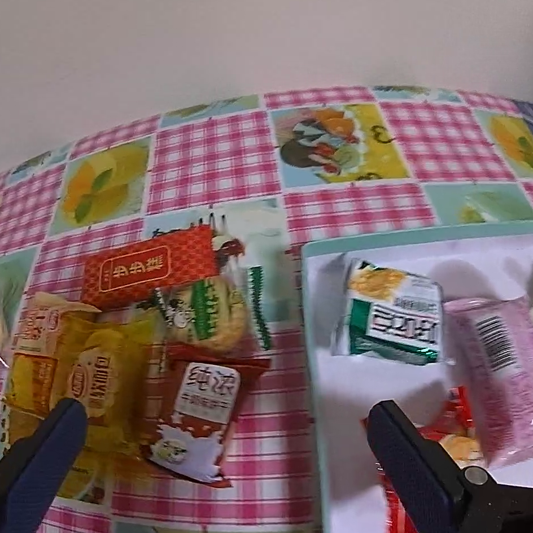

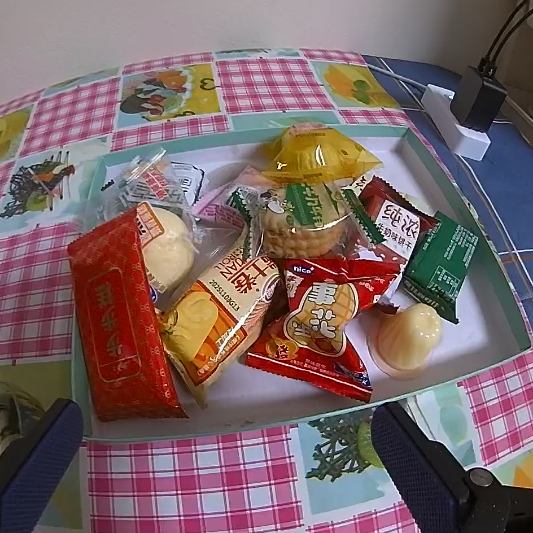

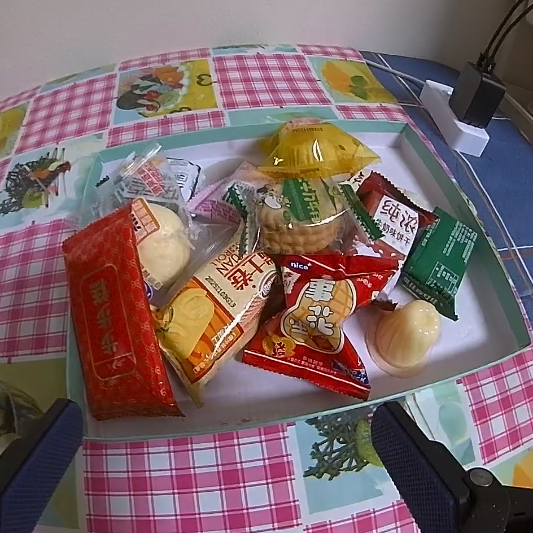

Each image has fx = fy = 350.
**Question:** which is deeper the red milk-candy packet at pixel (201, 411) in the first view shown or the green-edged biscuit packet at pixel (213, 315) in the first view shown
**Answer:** the green-edged biscuit packet

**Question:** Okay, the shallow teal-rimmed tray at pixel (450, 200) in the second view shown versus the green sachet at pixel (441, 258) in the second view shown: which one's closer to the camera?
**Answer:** the green sachet

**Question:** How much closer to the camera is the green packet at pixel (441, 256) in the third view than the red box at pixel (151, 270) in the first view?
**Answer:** 6 centimeters

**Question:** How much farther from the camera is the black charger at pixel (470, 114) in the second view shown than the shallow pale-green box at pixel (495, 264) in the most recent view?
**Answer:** 7 centimeters

